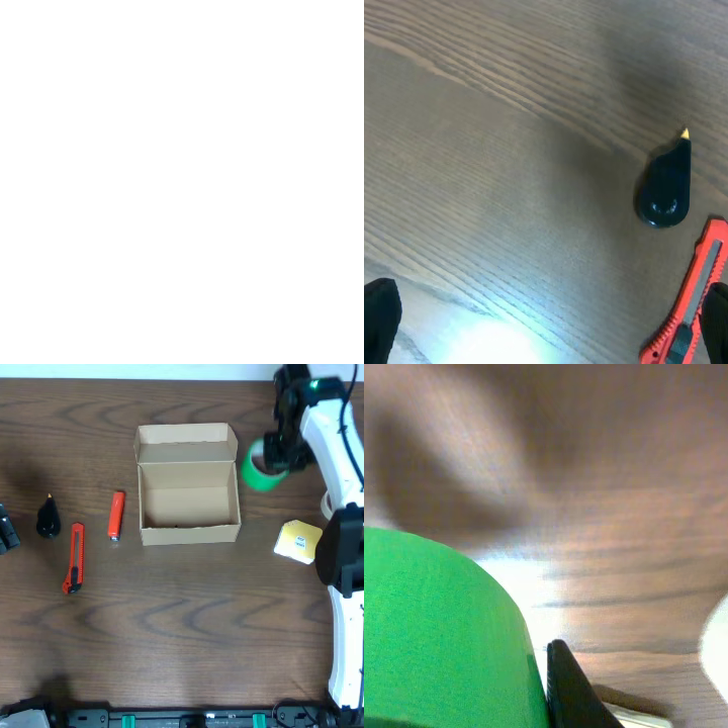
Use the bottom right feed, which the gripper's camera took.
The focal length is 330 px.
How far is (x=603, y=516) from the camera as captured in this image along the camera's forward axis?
5.96 inches

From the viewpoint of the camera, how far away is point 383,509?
141 millimetres

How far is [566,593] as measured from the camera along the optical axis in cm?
16.5

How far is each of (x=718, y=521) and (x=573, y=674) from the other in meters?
0.122

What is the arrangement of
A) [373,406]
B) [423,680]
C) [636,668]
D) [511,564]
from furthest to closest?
[636,668]
[511,564]
[373,406]
[423,680]

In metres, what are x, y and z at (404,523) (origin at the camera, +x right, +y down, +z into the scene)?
(-0.063, -0.010, 0.144)

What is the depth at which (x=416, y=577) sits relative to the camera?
0.236ft

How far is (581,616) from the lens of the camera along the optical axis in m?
0.170

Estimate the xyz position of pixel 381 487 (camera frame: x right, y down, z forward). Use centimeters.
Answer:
(-7.1, -2.5, 13.8)

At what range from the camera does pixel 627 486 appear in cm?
14.7

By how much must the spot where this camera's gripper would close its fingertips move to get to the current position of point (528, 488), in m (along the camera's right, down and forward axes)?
(-0.004, -0.059, 0.049)

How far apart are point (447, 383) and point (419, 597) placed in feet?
0.311

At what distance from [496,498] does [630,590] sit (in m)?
0.081

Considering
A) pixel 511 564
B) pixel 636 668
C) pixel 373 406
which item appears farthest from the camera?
pixel 636 668

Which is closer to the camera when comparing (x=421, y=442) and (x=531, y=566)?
(x=421, y=442)

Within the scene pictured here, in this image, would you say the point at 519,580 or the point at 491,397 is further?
the point at 519,580

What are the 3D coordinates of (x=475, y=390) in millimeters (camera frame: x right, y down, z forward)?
(-28, -61, 128)

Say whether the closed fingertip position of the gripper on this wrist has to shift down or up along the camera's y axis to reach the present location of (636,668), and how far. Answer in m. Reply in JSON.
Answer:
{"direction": "down", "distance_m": 0.035}

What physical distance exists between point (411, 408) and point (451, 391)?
1.8 centimetres

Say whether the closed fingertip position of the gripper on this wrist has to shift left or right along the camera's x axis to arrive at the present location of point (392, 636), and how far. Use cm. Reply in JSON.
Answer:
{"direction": "left", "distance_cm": 2.4}

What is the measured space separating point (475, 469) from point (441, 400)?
30 mm

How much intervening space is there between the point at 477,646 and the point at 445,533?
3.57 inches

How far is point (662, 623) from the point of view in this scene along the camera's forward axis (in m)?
0.177

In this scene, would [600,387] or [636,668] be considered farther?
[636,668]

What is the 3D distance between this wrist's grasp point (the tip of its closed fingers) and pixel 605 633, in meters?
0.089

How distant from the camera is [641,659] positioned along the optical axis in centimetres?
18.5

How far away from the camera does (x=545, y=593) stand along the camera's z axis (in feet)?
0.537
